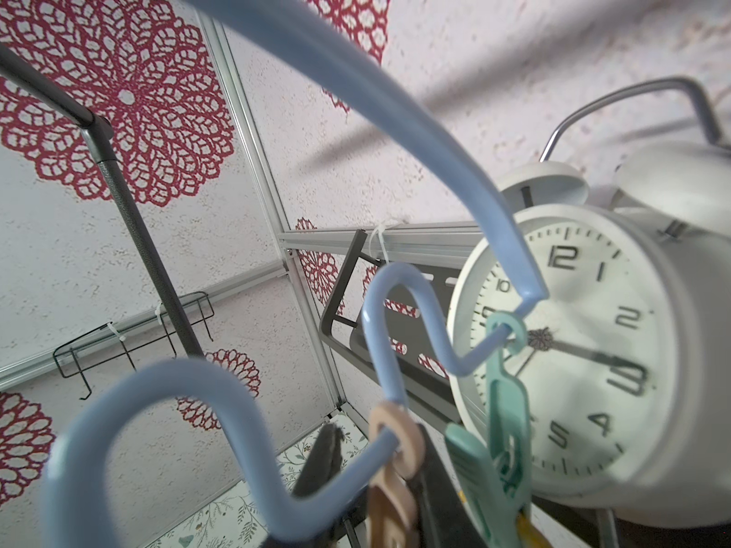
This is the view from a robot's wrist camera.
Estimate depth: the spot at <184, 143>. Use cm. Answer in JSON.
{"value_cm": 63.0}
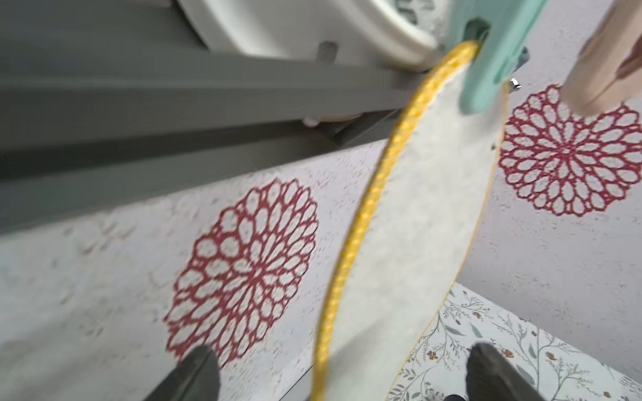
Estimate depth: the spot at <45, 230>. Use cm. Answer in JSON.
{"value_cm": 17.1}
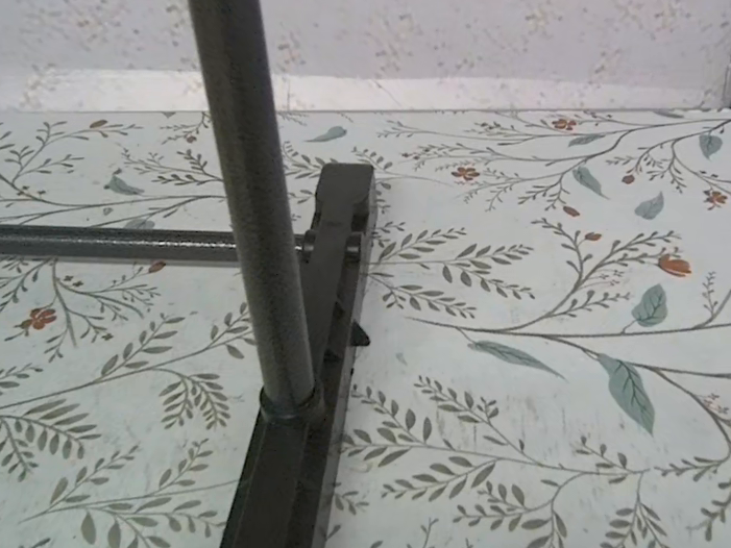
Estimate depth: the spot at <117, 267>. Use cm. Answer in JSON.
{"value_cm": 34.2}
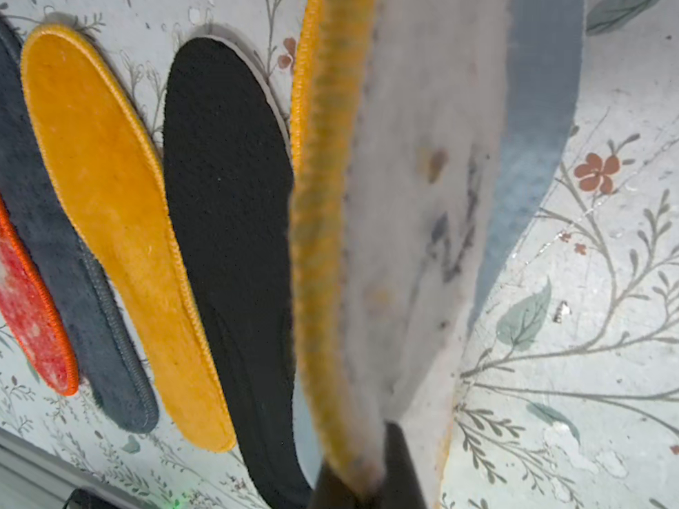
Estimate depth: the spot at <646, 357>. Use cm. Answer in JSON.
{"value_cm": 15.3}
